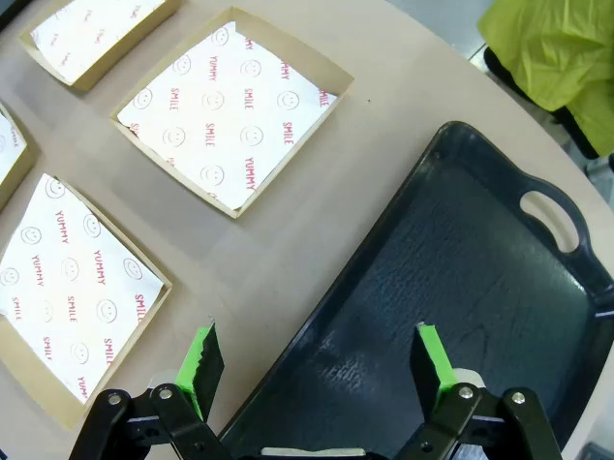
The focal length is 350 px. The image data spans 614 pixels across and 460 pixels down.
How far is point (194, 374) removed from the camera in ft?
0.323

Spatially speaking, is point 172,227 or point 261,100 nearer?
point 172,227

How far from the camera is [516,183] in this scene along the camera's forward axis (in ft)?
0.892

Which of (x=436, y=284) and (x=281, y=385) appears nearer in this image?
(x=281, y=385)

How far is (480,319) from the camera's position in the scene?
259 millimetres

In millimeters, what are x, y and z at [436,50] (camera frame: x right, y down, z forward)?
(133, -185, 313)

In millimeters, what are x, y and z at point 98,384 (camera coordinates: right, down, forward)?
(-160, 117, 217)

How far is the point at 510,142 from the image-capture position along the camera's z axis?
0.304 metres

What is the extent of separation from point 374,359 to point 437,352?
14.7cm

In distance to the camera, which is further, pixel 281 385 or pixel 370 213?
pixel 370 213

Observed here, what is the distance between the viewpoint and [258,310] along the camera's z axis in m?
0.245

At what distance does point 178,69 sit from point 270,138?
107 millimetres

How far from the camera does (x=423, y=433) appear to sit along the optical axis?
0.229ft

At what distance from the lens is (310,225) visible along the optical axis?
0.857 ft

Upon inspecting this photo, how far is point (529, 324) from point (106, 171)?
38.6cm

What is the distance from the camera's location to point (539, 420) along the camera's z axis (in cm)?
6.8

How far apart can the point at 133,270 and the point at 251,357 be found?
106 millimetres

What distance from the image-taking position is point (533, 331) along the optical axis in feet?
0.866

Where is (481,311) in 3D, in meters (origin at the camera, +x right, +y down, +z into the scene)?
(0.145, 0.067, 0.261)

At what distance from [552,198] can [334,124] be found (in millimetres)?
209

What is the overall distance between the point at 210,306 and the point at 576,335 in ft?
1.144
